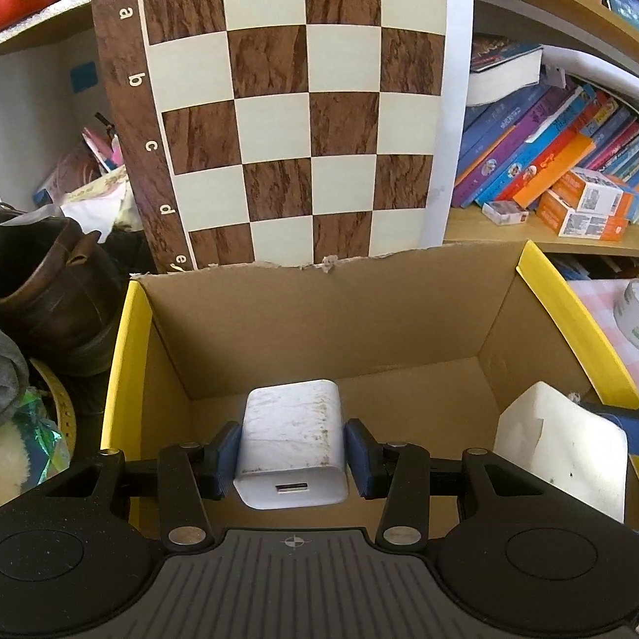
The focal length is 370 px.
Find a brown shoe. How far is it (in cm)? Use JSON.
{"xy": [45, 290], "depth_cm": 16.5}
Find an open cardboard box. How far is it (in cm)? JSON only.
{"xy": [325, 320], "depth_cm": 21.8}
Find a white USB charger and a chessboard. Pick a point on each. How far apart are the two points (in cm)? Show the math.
White USB charger: at (291, 443), depth ≈ 13.1 cm
Chessboard: at (296, 128), depth ≈ 13.9 cm
Difference in the image plane ≈ 12.8 cm
Depth difference = 13.9 - 13.1 = 0.8 cm
Straight-line distance = √(difference in the image plane² + depth difference²) = √(12.8² + 0.8²) = 12.8 cm
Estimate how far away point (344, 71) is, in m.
0.120
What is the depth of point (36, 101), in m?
0.296
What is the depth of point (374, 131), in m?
0.143
